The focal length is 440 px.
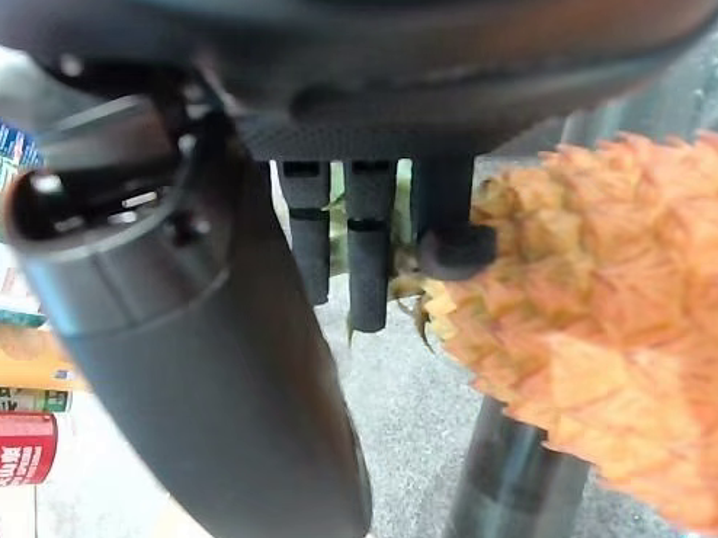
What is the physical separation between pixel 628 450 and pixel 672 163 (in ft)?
0.221

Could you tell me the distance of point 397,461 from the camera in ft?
0.708

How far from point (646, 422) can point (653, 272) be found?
0.032 meters

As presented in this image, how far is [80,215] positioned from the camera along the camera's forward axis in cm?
5.1

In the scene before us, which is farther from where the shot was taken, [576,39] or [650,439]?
[650,439]

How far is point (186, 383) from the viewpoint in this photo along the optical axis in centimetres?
5.3

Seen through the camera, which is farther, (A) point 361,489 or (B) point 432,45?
(A) point 361,489

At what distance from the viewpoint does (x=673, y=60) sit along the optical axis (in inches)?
2.28

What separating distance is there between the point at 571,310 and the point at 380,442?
0.486 feet

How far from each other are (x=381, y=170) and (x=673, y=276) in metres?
0.067

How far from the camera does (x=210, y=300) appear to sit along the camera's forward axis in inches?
1.97

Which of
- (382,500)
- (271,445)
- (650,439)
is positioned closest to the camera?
(271,445)

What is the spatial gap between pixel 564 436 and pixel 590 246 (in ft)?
0.146

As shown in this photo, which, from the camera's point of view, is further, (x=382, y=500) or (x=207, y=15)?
(x=382, y=500)

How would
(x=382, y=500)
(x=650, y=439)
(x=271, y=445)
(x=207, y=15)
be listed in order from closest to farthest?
(x=207, y=15), (x=271, y=445), (x=650, y=439), (x=382, y=500)

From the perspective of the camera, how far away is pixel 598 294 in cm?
10.3

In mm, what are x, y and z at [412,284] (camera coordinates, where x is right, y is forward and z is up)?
(14, 122, -4)

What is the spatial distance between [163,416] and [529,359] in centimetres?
8.3

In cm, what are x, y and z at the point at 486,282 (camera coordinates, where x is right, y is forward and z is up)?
(3.2, 11.3, -0.3)

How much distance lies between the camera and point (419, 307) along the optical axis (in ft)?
0.396

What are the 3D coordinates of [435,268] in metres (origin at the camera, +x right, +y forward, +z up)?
(0.018, 0.109, 0.000)

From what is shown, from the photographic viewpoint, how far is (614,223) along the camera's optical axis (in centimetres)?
10.9

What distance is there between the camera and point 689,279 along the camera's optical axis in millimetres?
98
